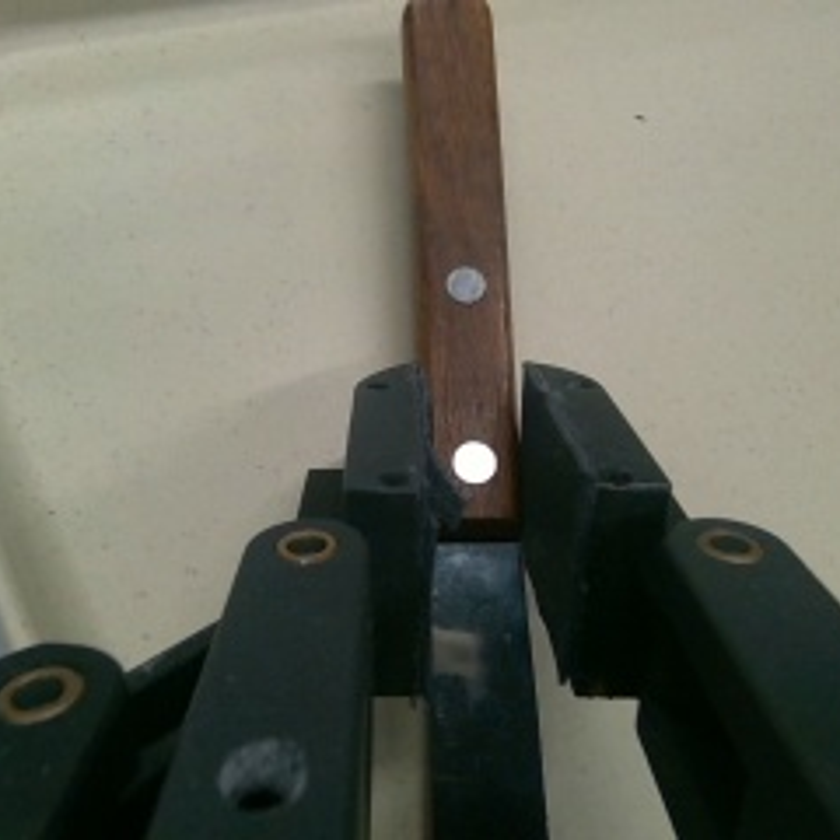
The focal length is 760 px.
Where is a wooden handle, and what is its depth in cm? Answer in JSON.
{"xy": [463, 337], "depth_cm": 10.0}
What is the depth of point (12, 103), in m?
0.121
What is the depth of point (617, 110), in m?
0.160
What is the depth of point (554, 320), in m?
0.134
